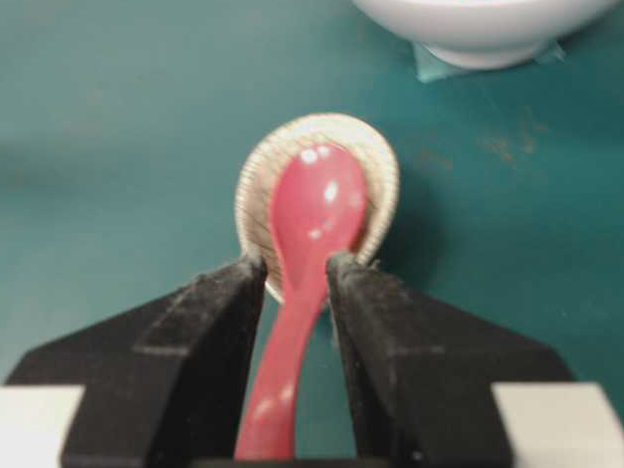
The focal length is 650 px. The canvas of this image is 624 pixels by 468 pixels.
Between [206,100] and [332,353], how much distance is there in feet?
0.555

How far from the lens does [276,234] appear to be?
0.839 feet

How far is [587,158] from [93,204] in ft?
0.748

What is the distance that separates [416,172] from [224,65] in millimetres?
138

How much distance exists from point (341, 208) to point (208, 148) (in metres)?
0.097

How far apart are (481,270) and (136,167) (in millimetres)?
179

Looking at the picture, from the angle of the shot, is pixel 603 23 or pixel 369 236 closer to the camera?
pixel 369 236

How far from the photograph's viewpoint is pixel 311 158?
27.7cm

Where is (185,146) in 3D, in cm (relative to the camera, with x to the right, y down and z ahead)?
(-6.4, -4.4, 32.8)

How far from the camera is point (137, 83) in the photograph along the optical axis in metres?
0.367

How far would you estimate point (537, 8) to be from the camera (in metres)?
0.239

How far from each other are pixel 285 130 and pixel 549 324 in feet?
0.435

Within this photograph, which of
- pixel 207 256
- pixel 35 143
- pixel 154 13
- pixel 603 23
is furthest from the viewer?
pixel 154 13

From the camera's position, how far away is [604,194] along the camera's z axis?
10.13 inches

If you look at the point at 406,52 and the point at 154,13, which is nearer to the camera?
the point at 406,52

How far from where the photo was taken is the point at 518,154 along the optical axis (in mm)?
278

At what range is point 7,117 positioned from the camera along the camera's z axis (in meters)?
0.375

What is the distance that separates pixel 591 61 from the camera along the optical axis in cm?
30.2

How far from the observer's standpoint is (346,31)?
354 mm

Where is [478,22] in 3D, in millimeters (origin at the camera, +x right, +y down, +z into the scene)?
(63, -80, 247)

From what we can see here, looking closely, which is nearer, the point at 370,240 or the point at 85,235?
the point at 370,240

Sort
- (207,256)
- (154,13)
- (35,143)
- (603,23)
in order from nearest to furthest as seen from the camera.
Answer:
(207,256) → (603,23) → (35,143) → (154,13)

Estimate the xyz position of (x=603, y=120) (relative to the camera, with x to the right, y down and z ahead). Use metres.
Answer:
(0.125, -0.049, 0.280)
